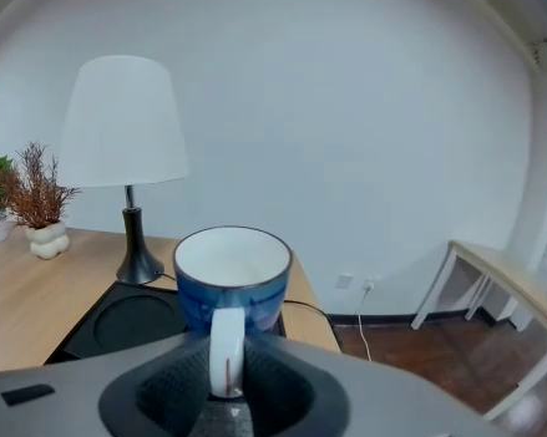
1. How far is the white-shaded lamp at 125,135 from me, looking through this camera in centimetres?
16.7
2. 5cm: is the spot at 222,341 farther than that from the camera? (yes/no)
yes
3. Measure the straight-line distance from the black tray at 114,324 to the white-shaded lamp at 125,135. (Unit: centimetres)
21.2
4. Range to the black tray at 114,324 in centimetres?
11.9
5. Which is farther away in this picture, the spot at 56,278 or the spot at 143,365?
spot at 56,278
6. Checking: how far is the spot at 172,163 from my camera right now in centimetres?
22.1
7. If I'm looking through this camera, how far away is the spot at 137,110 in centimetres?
17.4
